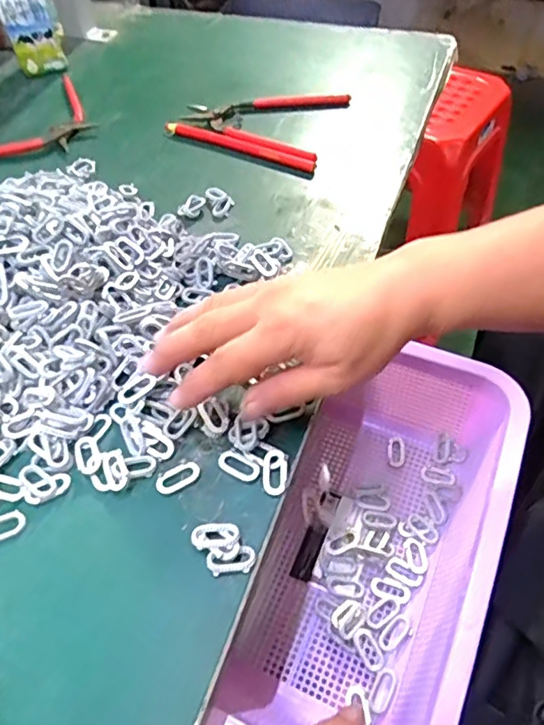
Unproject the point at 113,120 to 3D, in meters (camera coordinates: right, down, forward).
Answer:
(-0.163, -0.248, 0.567)

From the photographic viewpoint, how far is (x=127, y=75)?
63.7cm

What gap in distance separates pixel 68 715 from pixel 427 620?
0.701ft

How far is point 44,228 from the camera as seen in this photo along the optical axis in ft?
1.265

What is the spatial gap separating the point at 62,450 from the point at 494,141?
1.057m

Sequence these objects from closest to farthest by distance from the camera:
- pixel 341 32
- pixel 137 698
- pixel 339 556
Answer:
pixel 137 698 < pixel 339 556 < pixel 341 32

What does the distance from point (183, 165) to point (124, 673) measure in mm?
404

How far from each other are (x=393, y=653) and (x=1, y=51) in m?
0.748

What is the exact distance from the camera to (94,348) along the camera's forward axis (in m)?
0.344

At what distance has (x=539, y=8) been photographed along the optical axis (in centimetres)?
169.6

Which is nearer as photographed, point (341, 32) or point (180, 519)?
point (180, 519)

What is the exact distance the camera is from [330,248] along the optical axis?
1.393 feet

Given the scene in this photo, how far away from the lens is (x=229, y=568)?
0.915ft

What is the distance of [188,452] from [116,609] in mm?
89

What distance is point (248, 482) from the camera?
309 mm

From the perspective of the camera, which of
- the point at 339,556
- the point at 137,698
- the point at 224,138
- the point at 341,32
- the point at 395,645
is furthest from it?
the point at 341,32

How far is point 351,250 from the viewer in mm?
426

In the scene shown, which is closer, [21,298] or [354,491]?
[21,298]

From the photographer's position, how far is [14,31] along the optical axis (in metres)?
0.577

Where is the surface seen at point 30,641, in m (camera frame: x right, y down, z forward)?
(-0.117, 0.135, 0.268)

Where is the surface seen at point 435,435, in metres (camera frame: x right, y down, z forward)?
(0.125, 0.056, 0.422)

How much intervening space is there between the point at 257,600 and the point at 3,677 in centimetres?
15.9

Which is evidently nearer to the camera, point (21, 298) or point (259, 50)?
point (21, 298)
